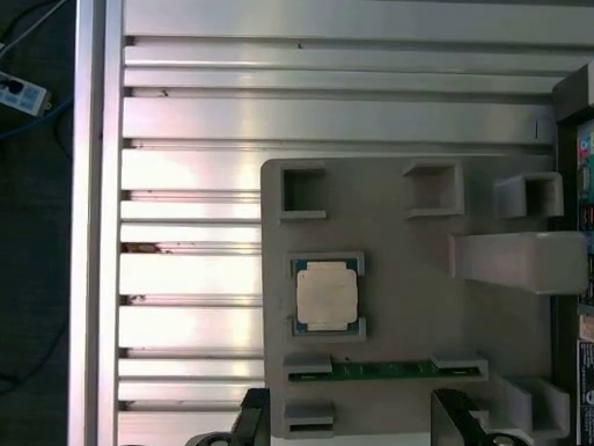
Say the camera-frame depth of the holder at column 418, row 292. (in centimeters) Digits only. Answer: 33.9
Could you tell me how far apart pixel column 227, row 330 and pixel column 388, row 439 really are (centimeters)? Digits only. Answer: 14.7
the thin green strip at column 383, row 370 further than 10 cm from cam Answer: yep
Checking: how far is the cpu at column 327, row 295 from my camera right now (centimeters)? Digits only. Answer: 32.6
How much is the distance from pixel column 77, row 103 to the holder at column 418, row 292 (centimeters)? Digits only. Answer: 29.5
